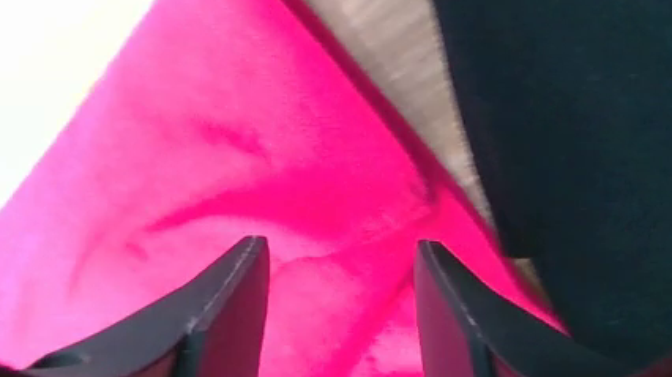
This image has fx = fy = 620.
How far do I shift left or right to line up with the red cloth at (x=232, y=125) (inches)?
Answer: Left 1.4 inches
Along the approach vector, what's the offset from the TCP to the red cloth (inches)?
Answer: 2.4 inches
